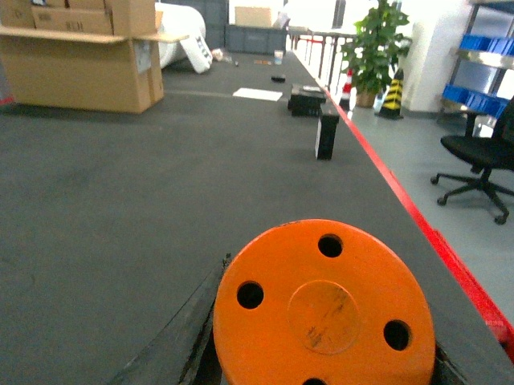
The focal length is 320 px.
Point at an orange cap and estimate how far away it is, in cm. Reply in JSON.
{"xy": [322, 310], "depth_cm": 6.7}
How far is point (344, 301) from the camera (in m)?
0.067
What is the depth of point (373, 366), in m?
0.063
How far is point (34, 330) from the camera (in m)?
0.393
